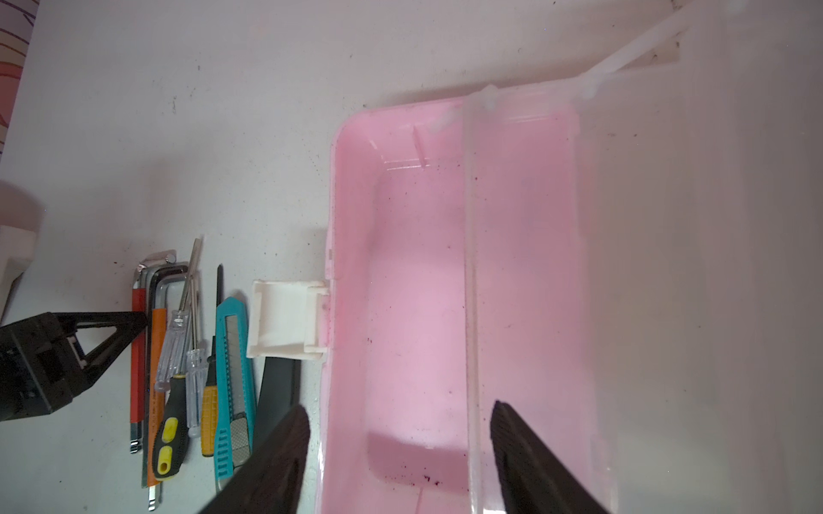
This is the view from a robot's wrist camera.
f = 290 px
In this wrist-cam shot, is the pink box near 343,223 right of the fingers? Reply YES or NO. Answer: NO
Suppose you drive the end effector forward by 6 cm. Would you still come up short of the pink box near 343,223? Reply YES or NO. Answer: YES
